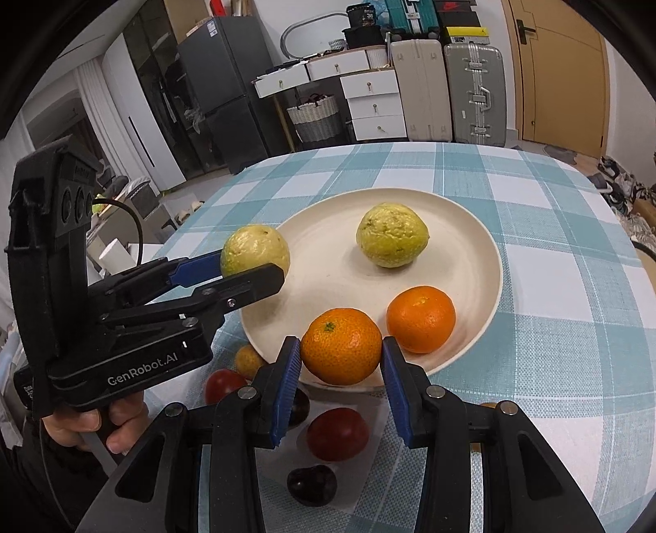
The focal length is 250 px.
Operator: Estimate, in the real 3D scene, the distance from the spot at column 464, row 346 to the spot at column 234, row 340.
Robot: 17.0 cm
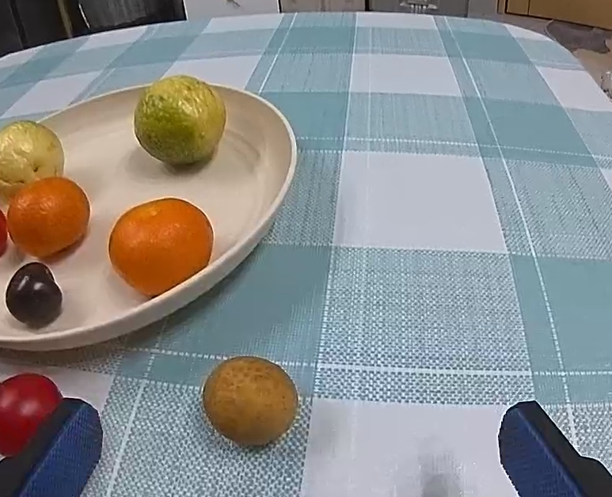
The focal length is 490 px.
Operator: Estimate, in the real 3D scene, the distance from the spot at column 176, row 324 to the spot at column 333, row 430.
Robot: 7.5 cm
